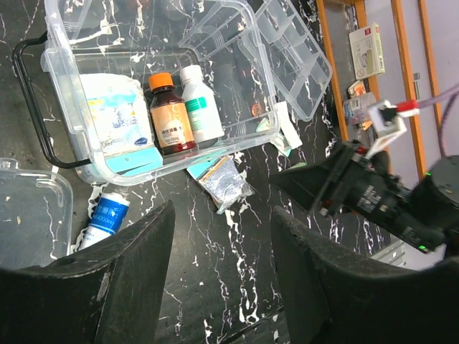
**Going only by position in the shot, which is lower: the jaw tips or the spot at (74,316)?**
In the shot, the spot at (74,316) appears lower than the jaw tips.

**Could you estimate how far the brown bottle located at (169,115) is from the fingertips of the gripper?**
The gap is 219 mm.

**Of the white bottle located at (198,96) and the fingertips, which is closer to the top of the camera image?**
The white bottle located at (198,96) is closer to the top edge than the fingertips.

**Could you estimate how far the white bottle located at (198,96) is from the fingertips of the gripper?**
The gap is 246 mm.

